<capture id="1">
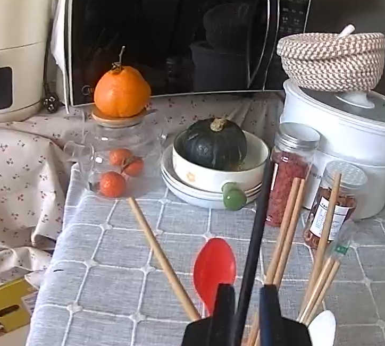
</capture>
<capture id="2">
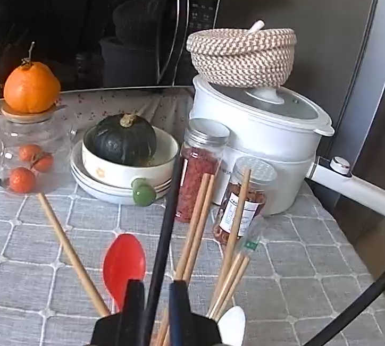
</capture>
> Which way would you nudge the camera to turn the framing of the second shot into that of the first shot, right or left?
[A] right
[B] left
[B]
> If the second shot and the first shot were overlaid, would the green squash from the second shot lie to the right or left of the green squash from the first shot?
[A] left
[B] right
[A]
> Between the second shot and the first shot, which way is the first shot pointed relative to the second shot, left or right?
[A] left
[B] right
[A]
